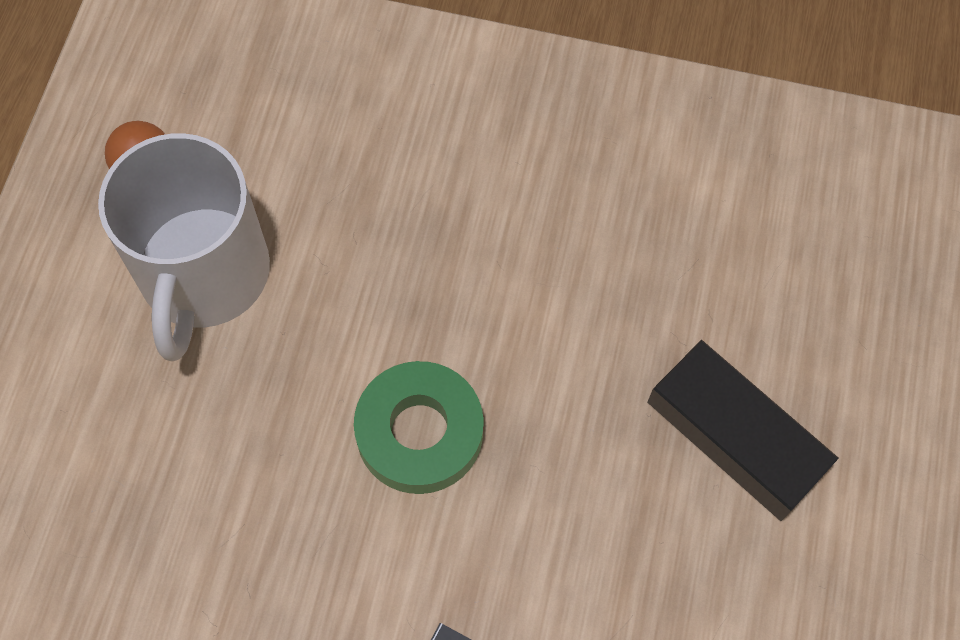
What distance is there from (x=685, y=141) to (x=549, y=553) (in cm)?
27.5

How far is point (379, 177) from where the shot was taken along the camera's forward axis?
78.9 cm

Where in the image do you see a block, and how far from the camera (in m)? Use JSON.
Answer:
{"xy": [741, 430], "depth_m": 0.702}

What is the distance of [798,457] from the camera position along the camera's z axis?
0.697m

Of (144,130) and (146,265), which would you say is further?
(144,130)

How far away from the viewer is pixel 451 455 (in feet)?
2.305

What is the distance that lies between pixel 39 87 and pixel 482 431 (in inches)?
53.16

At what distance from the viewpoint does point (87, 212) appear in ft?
2.550

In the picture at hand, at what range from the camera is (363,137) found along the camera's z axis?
31.47 inches

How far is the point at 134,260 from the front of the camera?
674 millimetres

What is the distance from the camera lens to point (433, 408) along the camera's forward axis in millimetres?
732

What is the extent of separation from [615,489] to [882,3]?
1418 mm

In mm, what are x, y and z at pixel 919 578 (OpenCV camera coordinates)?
(240, 141, 699)

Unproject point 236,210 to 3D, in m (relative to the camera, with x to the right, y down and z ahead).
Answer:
(-0.145, -0.065, 0.763)

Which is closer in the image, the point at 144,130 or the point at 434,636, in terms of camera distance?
the point at 434,636

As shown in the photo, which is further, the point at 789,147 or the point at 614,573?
the point at 789,147

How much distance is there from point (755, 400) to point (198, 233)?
0.341 metres

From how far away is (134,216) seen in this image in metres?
0.734
